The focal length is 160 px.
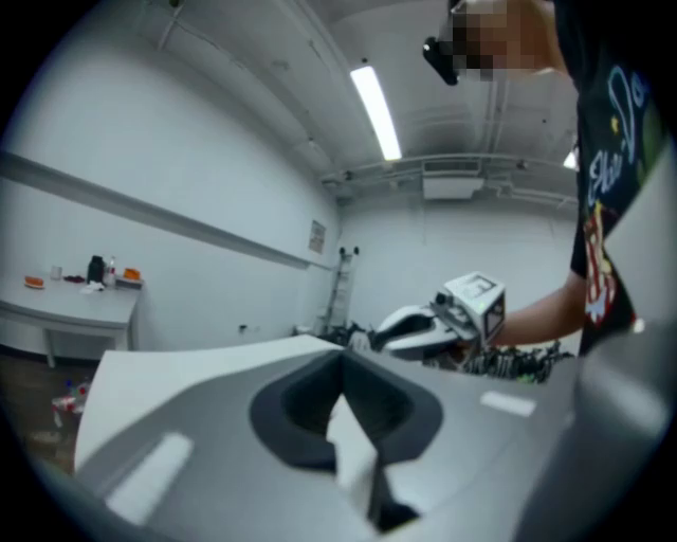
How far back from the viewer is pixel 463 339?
0.537 ft

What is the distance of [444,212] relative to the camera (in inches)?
106.21

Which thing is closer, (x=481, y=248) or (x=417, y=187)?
(x=481, y=248)

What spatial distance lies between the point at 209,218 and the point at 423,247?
3.276 m

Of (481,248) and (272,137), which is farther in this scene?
(481,248)

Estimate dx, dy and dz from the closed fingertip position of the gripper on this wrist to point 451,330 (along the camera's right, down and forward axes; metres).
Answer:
(0.143, 0.029, 0.075)

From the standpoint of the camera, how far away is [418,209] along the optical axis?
2.948 m

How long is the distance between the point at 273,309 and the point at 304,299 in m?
0.643

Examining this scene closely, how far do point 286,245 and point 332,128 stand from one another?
1939mm

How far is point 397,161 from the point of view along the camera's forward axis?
2.086 m

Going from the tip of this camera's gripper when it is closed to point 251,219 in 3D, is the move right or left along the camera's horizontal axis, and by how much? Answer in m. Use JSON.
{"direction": "left", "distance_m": 1.126}

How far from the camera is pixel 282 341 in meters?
0.662

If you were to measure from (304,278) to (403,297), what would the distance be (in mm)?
1862

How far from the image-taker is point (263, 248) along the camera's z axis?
2082 millimetres

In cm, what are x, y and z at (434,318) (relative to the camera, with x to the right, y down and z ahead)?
(14.1, 7.2, 21.6)

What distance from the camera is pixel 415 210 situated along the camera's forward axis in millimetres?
2974

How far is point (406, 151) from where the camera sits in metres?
2.349

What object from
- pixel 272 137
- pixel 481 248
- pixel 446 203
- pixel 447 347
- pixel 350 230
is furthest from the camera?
pixel 350 230

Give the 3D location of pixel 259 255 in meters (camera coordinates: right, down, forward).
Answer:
(-1.119, -0.208, 2.069)

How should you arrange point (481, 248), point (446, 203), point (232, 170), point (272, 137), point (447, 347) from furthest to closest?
point (446, 203) > point (481, 248) > point (272, 137) > point (232, 170) > point (447, 347)

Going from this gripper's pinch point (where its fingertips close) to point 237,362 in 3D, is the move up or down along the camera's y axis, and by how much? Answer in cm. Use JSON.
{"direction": "down", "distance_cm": 23.0}

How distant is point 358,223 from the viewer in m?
3.505

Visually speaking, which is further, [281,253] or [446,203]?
[446,203]

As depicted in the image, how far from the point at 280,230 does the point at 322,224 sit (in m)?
1.064

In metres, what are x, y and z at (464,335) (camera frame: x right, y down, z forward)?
(0.158, 0.082, 0.165)

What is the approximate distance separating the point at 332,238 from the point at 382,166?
1773 mm

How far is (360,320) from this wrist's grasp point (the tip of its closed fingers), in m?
3.143
